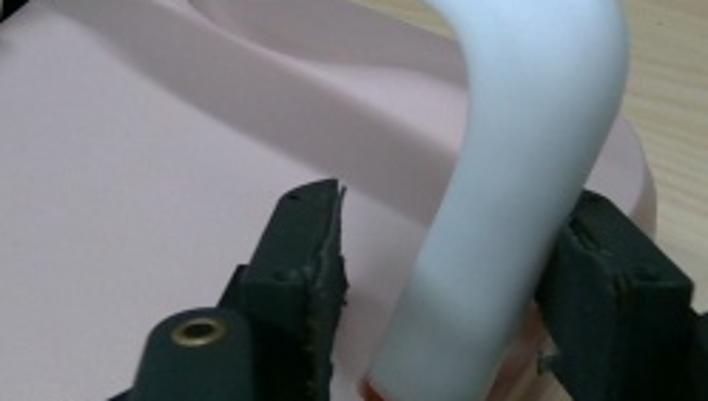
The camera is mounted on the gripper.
Operator: Determine whether pixel x=535, y=38 or pixel x=149, y=317 is closer to the camera.
Robot: The closer one is pixel x=535, y=38.
Operator: In terms of distance from the camera, does pixel x=319, y=223 exceed pixel x=4, y=35? Write 1 for yes and 0 for no.
Robot: 0
Operator: Estimate the real-world distance between pixel x=149, y=317 and pixel x=319, y=223.
Robot: Looks like 5.7 cm.
Operator: What distance is pixel x=558, y=63 from the camera at?
Robot: I'd estimate 7.2 cm.
Operator: Estimate the distance that separates pixel x=638, y=49 and pixel x=4, y=35.
Robot: About 29.9 cm apart.
Operator: Distance of pixel x=638, y=49 from the lens?
Robot: 33.0 cm or so.
Operator: What is the depth value of pixel x=700, y=75?
Robot: The camera is 31.1 cm from pixel x=700, y=75.
Operator: Compute the norm of the vector from pixel x=558, y=63 to pixel x=700, y=75.
Robot: It comes to 28.9 cm.
